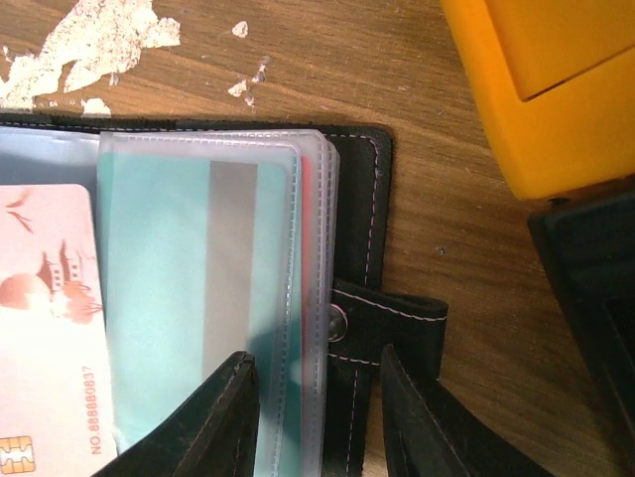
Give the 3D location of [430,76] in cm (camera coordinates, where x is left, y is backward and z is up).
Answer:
(-2.7, -9.5, 4.0)

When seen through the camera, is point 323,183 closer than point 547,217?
No

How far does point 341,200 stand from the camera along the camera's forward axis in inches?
3.92

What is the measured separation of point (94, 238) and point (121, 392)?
1.73 inches

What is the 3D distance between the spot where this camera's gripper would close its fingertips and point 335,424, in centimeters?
1.9

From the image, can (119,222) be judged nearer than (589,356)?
No

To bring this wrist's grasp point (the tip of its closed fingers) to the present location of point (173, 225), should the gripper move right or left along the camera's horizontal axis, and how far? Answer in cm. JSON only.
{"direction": "left", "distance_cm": 3.7}

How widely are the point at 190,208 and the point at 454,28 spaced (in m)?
0.07

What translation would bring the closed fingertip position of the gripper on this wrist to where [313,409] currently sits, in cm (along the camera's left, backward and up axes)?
(0.2, -0.1, -0.9)

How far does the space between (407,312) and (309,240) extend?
3.0cm

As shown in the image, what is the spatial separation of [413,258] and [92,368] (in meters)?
0.09

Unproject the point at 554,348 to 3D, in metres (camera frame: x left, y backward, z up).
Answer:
(-0.056, -0.092, -0.026)

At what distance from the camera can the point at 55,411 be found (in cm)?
11.2

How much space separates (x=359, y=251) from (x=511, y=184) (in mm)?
42

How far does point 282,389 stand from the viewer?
0.311ft

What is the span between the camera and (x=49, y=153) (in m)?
0.11

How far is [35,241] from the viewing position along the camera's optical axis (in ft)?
0.34

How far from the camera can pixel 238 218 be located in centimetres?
9.2

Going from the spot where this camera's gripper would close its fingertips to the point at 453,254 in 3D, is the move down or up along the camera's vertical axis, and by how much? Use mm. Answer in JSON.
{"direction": "up", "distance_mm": 29}

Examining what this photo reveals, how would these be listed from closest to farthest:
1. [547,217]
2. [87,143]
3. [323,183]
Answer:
[547,217] < [323,183] < [87,143]

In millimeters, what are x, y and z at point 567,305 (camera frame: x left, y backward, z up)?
(-42, -65, -11)

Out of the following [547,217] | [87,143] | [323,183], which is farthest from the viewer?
[87,143]

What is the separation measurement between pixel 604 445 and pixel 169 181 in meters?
0.12

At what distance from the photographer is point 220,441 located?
6.9 cm

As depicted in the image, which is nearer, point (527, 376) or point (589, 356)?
point (589, 356)

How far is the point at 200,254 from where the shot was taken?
0.10m

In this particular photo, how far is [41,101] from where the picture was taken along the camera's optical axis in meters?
0.12
